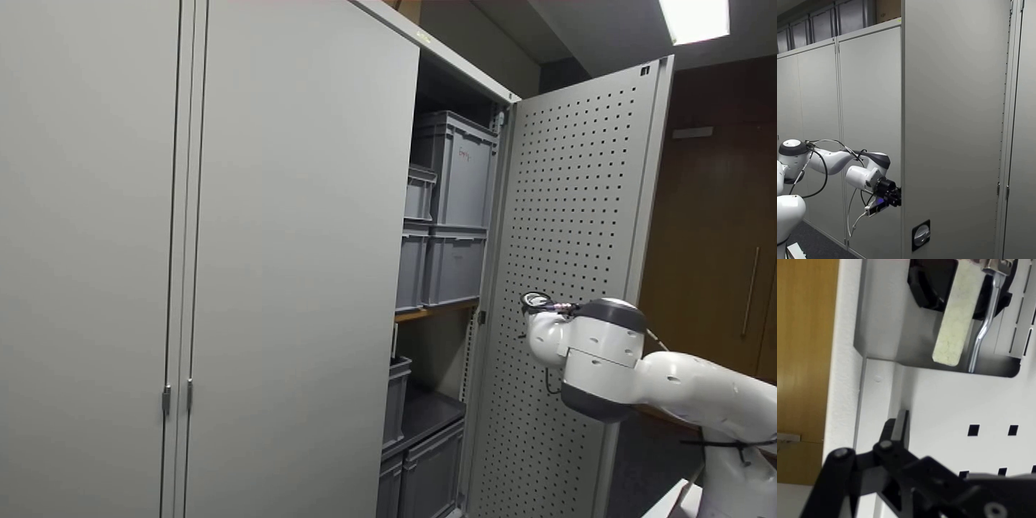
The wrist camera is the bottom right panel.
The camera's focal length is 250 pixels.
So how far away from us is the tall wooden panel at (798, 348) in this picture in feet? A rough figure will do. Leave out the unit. 8
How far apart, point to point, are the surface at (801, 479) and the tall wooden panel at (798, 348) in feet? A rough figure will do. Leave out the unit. 4
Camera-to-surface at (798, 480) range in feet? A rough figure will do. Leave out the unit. 9
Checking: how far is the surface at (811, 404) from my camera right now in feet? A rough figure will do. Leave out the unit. 8
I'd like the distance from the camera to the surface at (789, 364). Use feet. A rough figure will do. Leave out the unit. 8
